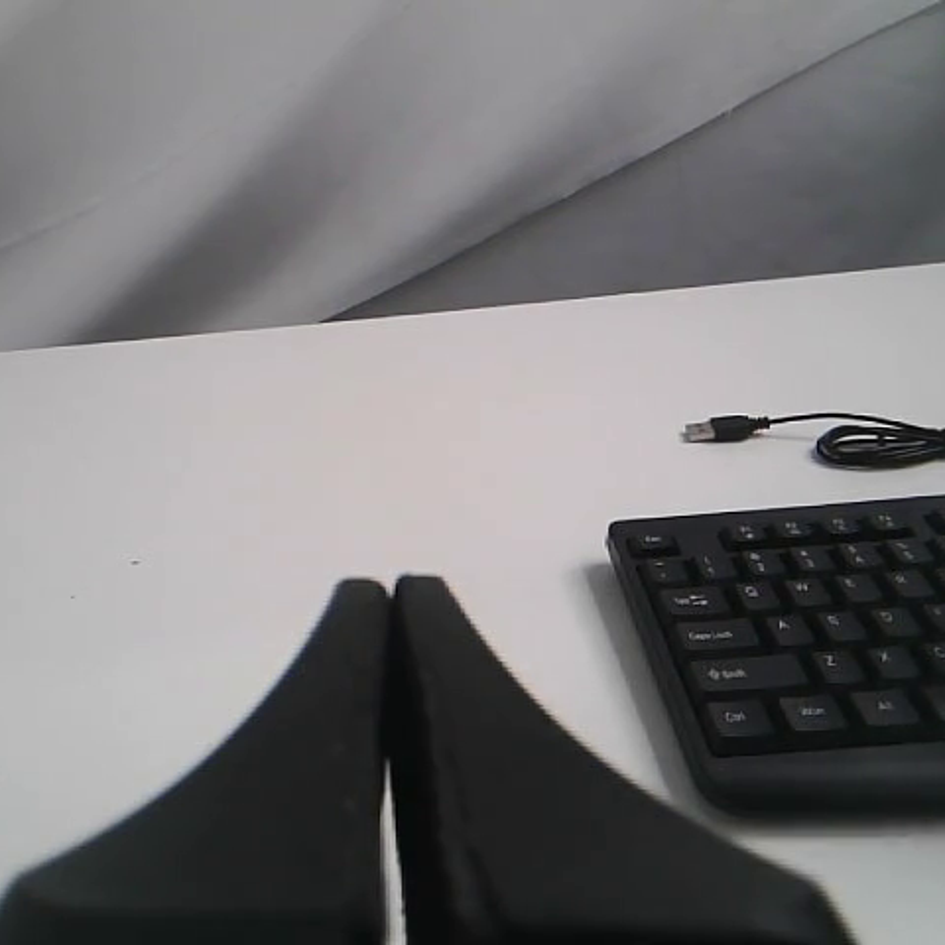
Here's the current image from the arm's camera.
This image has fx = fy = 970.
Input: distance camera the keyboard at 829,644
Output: About 35.8 centimeters
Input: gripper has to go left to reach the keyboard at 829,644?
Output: No
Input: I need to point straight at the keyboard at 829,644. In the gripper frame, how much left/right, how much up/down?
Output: Right: 16.2 centimeters, then down: 12.8 centimeters
